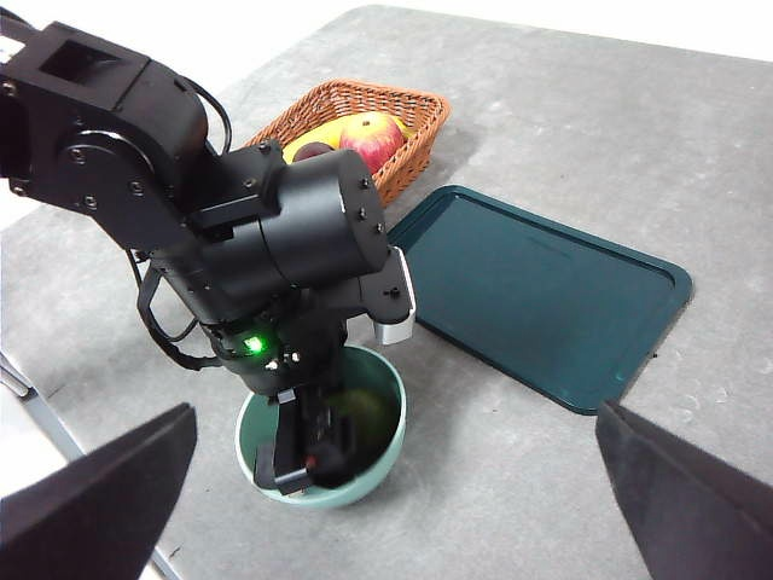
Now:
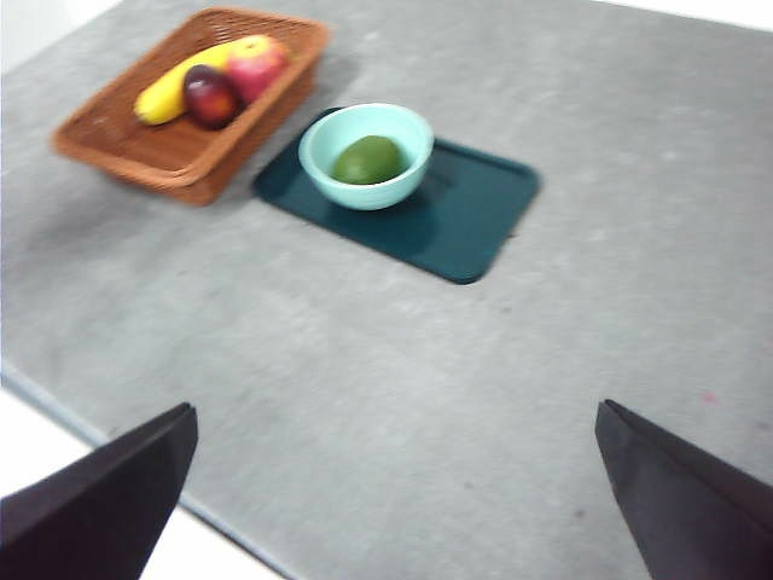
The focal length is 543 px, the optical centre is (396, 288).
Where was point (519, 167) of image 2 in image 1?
[666, 267]
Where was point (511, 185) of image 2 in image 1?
[654, 289]
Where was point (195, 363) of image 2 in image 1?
hidden
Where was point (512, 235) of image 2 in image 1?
[654, 355]
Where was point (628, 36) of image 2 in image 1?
out of view
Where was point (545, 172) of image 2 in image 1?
[698, 274]
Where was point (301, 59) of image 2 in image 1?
[416, 136]
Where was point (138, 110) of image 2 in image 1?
hidden
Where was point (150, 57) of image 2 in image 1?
[269, 132]
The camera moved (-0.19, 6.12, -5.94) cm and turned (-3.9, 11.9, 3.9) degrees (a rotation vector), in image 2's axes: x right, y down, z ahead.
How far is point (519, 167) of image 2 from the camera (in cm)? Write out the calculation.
In image 1: (666, 267)
Lens distortion: small
Without the rotation = (666, 267) rotated by (3.9, -11.9, -3.9) degrees = (535, 219)
Shift in y = 219 - 167 = 52 px
Pixels from centre = 219 - 288 = -69 px
Depth = (focal length × move down - pixels from centre × move ahead) / shift = (543 × 6.12 - (-69) × (-5.94)) / 52 = (3323.16 - 409.86) / 52 = 2913.3 / 52 = 56.0 cm
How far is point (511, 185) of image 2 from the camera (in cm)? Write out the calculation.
In image 1: (654, 289)
Lens distortion: small
Without the rotation = (654, 289) rotated by (3.9, -11.9, -3.9) degrees = (525, 240)
Shift in y = 240 - 185 = 55 px
Pixels from centre = 240 - 288 = -48 px
Depth = (focal length × move down - pixels from centre × move ahead) / shift = (543 × 6.12 - (-48) × (-5.94)) / 55 = (3323.16 - 285.12) / 55 = 3038.04 / 55 = 55.2 cm
